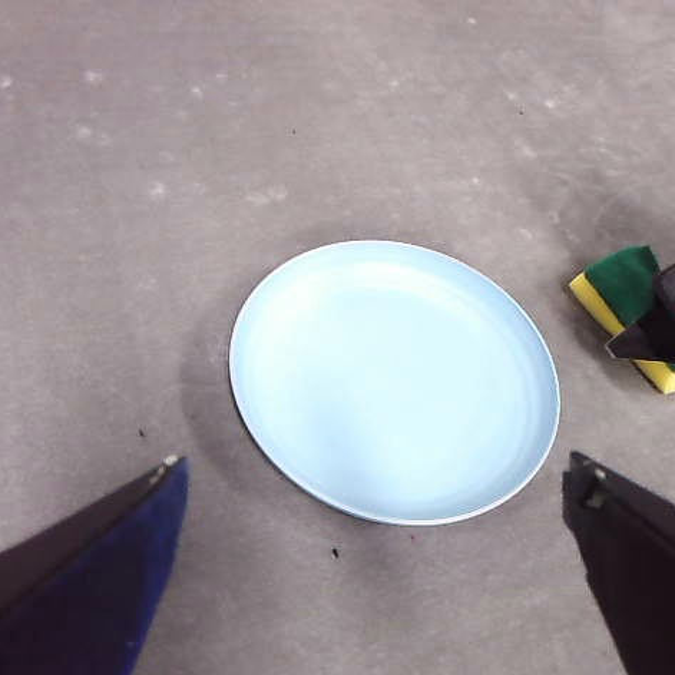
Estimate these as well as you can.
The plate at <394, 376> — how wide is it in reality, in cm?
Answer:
19.8 cm.
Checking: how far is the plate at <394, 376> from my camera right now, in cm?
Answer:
41.0 cm.
